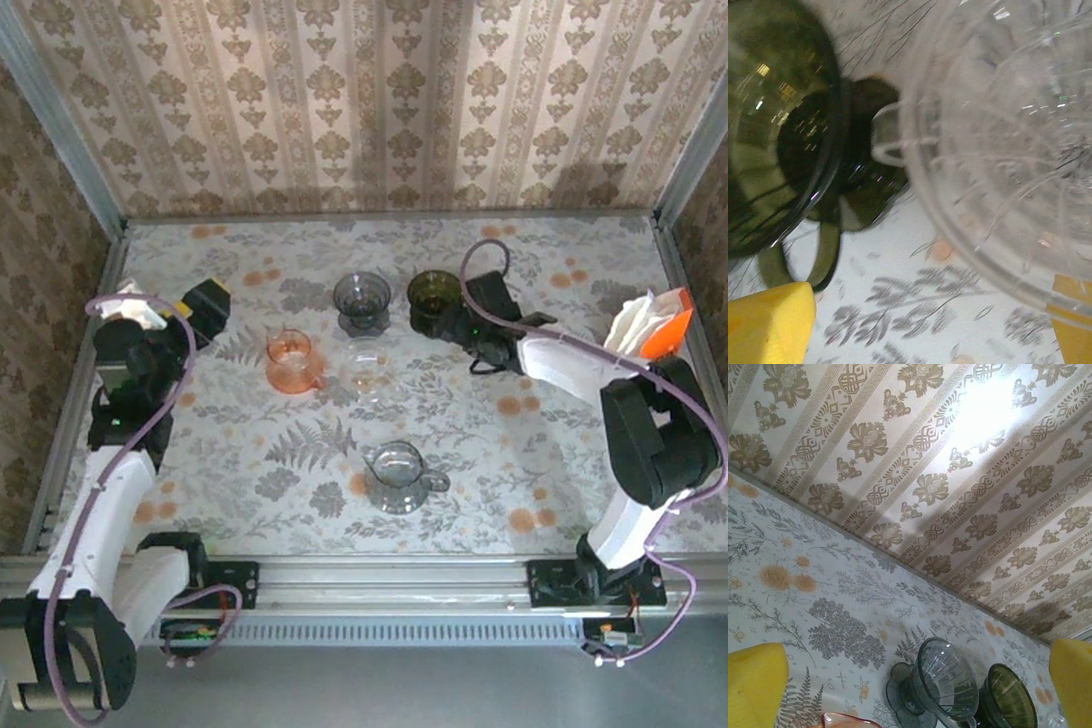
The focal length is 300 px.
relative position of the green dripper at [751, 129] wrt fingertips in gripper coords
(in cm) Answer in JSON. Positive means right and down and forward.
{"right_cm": -9.0, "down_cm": -3.3, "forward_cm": 7.8}
